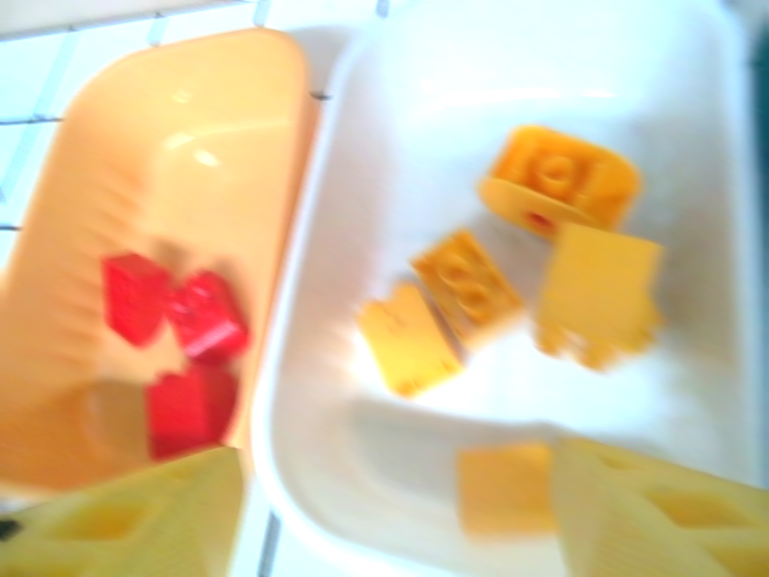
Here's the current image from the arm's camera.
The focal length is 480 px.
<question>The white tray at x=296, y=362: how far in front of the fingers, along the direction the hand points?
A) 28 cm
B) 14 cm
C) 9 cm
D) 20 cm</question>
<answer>C</answer>
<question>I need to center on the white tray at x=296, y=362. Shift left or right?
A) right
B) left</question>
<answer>B</answer>
